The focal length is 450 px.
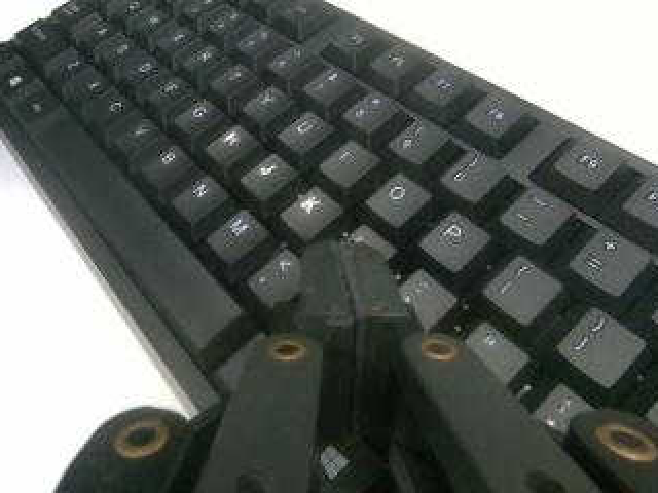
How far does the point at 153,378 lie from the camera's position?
0.124 m

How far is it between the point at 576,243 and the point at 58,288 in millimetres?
153

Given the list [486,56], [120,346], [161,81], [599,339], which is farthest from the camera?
[486,56]

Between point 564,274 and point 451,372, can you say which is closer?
point 451,372

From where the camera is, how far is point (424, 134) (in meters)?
0.132

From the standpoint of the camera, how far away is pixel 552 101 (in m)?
0.166

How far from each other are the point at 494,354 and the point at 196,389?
69 millimetres

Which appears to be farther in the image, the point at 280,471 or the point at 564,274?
the point at 564,274

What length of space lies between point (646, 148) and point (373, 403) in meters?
0.134

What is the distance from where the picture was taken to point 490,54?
0.595 feet

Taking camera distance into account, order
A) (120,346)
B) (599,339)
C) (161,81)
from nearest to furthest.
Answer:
(599,339), (120,346), (161,81)

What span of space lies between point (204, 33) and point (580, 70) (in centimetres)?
14.4

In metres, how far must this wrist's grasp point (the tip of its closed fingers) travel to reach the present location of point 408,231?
0.023

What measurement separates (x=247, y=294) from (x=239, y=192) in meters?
0.035

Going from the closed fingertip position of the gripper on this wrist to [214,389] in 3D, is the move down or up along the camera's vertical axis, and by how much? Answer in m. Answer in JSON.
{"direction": "down", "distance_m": 0.027}

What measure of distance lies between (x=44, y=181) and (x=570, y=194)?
16.4cm

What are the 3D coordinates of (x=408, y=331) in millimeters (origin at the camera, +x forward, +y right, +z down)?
(76, 13, 14)

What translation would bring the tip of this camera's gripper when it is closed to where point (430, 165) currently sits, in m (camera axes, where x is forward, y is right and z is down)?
(0.015, 0.027, -0.029)

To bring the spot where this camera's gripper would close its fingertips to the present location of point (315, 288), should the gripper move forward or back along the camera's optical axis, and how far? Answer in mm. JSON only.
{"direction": "back", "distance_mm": 33}

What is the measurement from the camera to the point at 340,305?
0.077m

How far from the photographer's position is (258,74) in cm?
15.8

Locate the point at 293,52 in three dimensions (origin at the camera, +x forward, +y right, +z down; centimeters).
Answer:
(15.7, -1.3, -6.9)

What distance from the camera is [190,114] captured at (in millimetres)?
147

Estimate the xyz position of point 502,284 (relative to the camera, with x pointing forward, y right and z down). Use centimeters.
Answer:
(10.7, 4.0, 0.9)

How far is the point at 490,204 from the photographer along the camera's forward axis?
12.0 cm

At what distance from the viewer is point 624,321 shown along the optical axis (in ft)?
0.343

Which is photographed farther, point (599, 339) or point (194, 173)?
point (194, 173)
